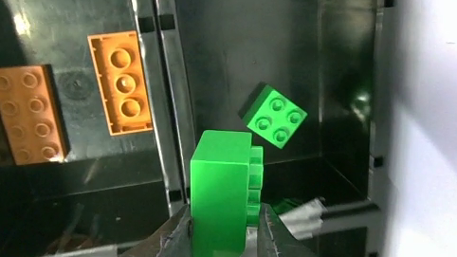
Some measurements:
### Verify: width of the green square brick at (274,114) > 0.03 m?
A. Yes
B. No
A. Yes

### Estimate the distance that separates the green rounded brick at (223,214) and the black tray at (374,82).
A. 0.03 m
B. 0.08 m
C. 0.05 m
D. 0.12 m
D. 0.12 m

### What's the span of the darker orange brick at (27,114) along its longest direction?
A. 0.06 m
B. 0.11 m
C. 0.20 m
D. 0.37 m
A. 0.06 m

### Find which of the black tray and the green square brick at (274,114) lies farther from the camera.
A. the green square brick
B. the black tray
A. the green square brick

